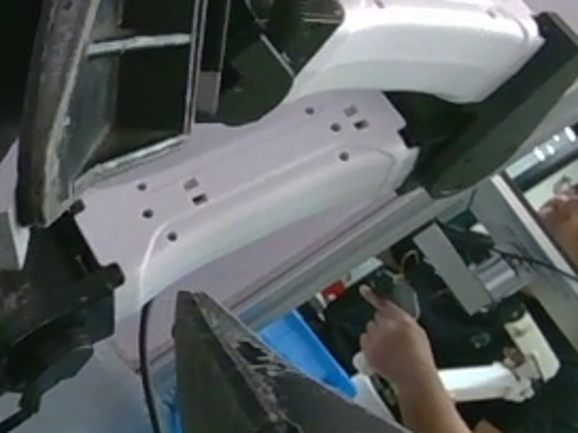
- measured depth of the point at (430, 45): 44.3 cm.
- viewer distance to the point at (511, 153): 56.1 cm.
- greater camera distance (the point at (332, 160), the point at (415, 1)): The point at (332, 160).
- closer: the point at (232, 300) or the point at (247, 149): The point at (247, 149).
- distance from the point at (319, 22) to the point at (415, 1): 7.9 cm.
